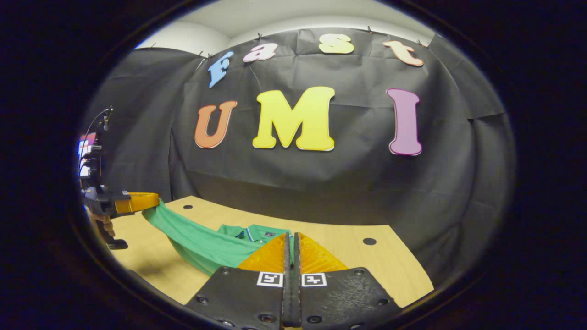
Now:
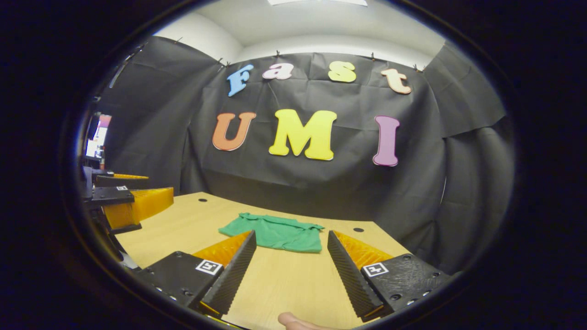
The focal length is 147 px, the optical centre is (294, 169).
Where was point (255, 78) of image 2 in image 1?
[235, 63]
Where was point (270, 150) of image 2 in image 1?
[254, 143]
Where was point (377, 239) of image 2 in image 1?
[392, 256]
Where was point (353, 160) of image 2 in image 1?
[363, 149]
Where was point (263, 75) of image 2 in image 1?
[244, 59]
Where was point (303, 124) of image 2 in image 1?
[292, 106]
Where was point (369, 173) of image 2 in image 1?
[384, 166]
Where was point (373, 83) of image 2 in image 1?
[376, 54]
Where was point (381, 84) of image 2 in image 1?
[387, 55]
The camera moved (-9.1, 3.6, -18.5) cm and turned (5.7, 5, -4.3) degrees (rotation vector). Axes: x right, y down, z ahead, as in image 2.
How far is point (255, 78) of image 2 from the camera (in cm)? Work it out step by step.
Match in image 1: (235, 63)
Lens distortion: too large to triangulate
Estimated depth ≈ 92.5 cm
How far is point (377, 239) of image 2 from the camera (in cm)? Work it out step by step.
Match in image 1: (392, 256)
Lens distortion: too large to triangulate
Estimated depth ≈ 49.3 cm
